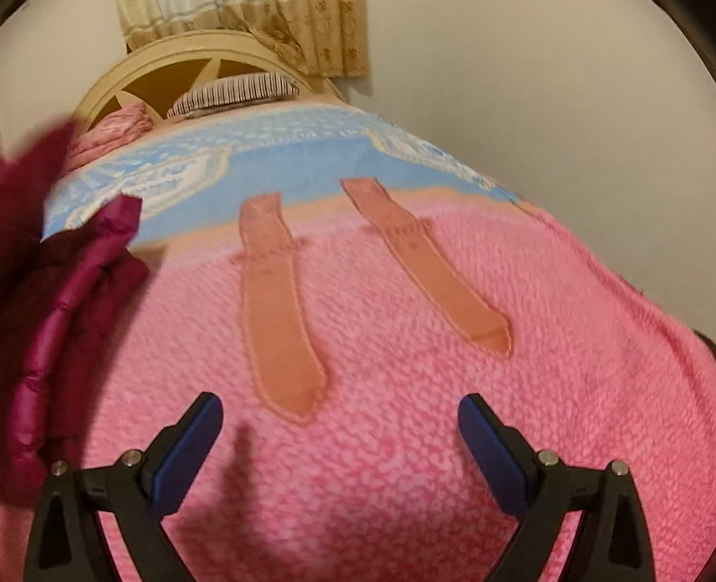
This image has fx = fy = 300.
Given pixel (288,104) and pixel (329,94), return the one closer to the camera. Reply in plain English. Pixel (288,104) is closest.
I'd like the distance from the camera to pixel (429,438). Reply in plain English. Around 12.4 centimeters.
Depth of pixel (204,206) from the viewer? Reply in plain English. Around 30.7 centimeters.
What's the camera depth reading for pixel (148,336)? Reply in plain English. That's 16.1 centimeters.
